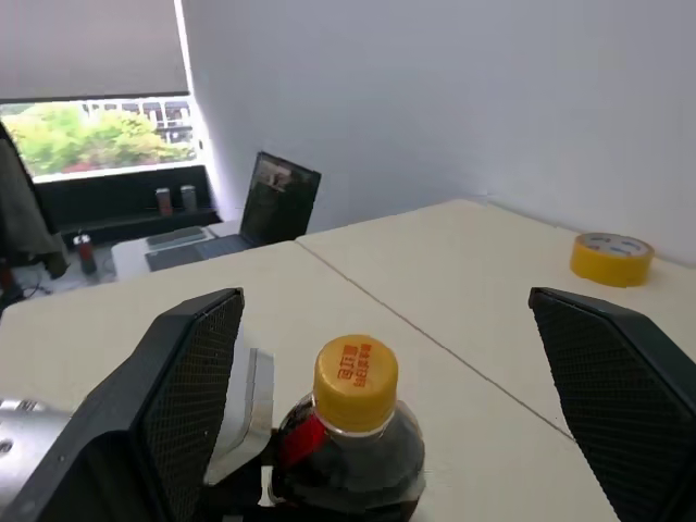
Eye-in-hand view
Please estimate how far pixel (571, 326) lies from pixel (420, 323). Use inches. approximately 14.6 inches
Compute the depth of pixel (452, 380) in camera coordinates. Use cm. approximately 37.0 centimetres
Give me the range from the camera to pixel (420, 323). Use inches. approximately 17.9 inches
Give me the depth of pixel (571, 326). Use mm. approximately 87 millimetres
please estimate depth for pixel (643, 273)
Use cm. approximately 50.3 centimetres
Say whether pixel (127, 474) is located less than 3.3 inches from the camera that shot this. yes
